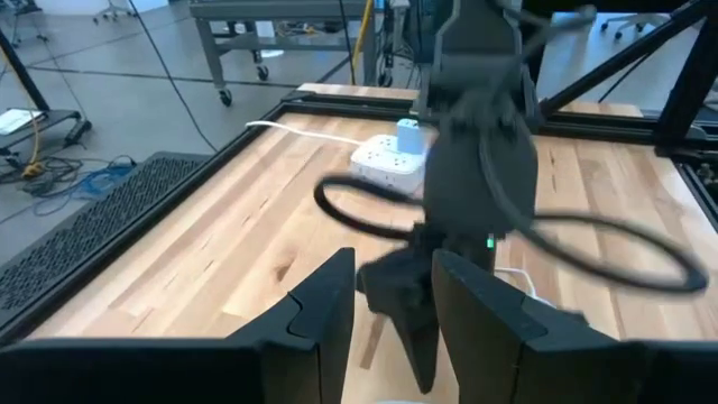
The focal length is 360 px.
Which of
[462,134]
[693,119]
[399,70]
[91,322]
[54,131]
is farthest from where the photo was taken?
[54,131]

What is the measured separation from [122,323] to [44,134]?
3.12m

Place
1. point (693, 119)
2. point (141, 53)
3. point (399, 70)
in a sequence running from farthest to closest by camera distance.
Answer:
point (141, 53) → point (399, 70) → point (693, 119)

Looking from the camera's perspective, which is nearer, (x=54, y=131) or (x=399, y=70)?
(x=399, y=70)

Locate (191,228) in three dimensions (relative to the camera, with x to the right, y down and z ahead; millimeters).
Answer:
(-249, 33, 527)

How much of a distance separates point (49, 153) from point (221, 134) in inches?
45.69

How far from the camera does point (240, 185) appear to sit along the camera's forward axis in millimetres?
609

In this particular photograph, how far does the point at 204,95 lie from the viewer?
122.43 inches

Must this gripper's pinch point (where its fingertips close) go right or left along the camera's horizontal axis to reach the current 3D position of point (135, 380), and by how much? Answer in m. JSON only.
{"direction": "left", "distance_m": 0.032}

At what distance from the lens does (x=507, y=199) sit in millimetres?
198

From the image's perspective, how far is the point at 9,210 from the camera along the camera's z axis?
199.3 centimetres

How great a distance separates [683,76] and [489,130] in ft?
1.90

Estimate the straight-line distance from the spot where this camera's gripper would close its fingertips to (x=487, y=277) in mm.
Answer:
31

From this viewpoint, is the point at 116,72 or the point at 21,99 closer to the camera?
the point at 21,99

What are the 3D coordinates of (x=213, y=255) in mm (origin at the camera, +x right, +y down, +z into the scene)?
(-197, 66, 480)

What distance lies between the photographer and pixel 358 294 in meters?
0.41

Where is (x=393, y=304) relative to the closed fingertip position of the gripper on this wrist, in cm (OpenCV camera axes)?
(1.0, 4.6, 13.1)

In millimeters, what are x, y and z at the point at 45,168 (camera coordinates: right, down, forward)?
(-2021, -234, 2295)

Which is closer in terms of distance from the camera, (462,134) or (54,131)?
(462,134)

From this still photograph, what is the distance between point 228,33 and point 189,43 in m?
1.56

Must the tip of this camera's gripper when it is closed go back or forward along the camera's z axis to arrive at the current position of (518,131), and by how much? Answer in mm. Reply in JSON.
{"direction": "forward", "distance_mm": 95}

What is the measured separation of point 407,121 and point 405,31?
1.67m

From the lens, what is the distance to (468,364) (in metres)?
0.08

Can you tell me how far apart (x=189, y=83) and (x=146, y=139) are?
1.08m

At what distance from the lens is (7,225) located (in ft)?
6.23

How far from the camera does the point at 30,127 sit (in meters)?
2.49

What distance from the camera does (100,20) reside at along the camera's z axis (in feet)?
16.24
